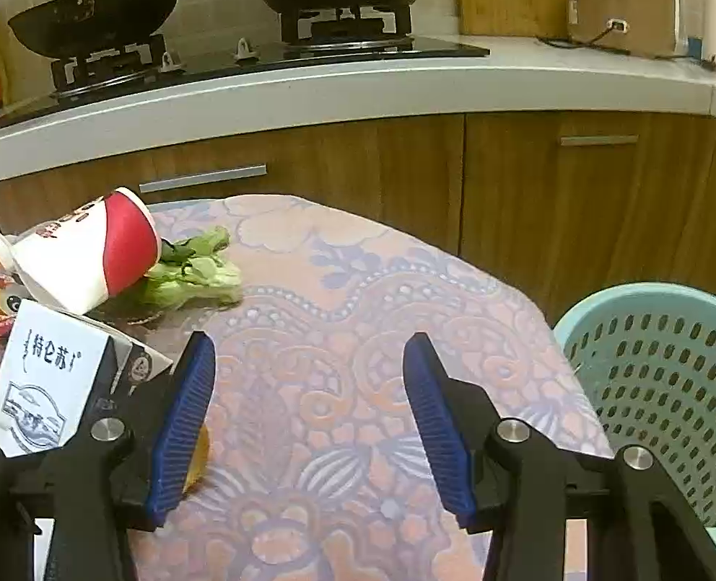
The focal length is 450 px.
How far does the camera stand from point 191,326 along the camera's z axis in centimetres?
27.1

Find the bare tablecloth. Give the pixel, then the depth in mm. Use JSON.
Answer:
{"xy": [351, 491], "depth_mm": 184}

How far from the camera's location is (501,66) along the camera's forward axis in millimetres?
430

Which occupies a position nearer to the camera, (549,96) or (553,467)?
(553,467)

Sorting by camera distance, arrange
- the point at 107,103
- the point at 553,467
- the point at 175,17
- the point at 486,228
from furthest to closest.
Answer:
the point at 175,17
the point at 486,228
the point at 107,103
the point at 553,467

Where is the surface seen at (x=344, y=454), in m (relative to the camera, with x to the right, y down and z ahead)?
(-0.005, 0.077, 0.199)

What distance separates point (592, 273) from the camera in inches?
25.36

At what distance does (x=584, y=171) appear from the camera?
53.4cm

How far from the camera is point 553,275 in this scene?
2.060 ft

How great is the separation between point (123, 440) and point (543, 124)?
0.54 meters

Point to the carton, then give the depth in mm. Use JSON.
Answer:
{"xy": [47, 390], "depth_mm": 118}

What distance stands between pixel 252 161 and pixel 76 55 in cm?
40.5

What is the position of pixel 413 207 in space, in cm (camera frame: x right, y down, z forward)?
(6.7, -9.7, 52.1)

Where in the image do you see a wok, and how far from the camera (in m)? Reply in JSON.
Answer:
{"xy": [98, 15], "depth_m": 0.459}

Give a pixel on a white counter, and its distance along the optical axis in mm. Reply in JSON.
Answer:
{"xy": [242, 101], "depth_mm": 403}

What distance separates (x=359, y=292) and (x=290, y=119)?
0.748ft

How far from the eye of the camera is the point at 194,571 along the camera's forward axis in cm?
14.9

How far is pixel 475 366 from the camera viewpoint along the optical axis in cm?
23.8

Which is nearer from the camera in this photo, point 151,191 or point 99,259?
point 99,259

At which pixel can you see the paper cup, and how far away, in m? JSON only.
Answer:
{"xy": [91, 253], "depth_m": 0.188}

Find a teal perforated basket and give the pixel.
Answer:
(690, 404)

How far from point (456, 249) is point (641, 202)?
12.80 inches

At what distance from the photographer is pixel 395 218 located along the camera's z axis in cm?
52.6
